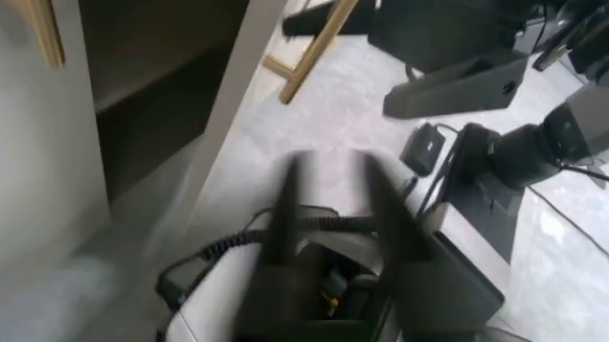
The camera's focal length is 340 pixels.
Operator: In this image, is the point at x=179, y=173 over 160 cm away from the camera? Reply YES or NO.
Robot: NO
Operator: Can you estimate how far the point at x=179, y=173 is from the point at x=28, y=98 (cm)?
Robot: 55.5 cm
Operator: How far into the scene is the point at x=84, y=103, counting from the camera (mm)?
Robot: 300 mm
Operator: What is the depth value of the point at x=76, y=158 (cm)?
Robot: 35.3 cm
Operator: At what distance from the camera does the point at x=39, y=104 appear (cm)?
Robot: 25.6 cm
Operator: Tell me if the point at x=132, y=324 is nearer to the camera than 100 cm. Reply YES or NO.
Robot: YES
